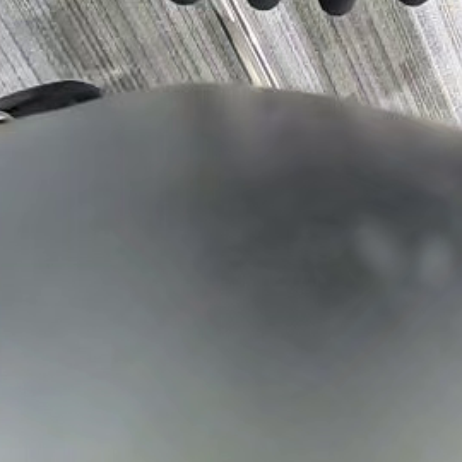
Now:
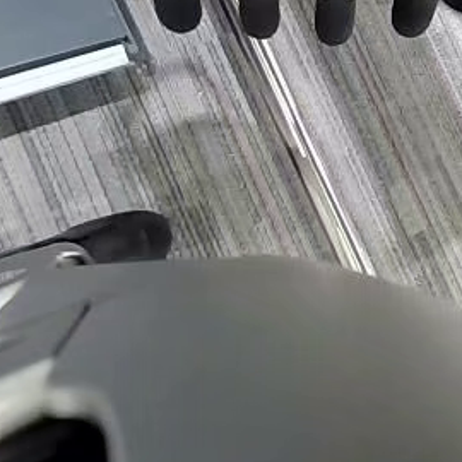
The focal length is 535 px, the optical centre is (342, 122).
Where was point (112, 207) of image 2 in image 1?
[38, 78]
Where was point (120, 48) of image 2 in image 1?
out of view
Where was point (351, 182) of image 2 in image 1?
[285, 47]
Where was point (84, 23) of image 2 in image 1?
out of view
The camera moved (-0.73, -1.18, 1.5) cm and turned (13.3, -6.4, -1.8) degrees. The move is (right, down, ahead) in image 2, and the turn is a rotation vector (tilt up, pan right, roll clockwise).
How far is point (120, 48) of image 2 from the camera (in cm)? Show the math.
Match in image 1: out of view, so can't triangulate
Depth ≈ 45.7 cm
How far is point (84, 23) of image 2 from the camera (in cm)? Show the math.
Match in image 1: out of view, so can't triangulate
Depth ≈ 44.8 cm
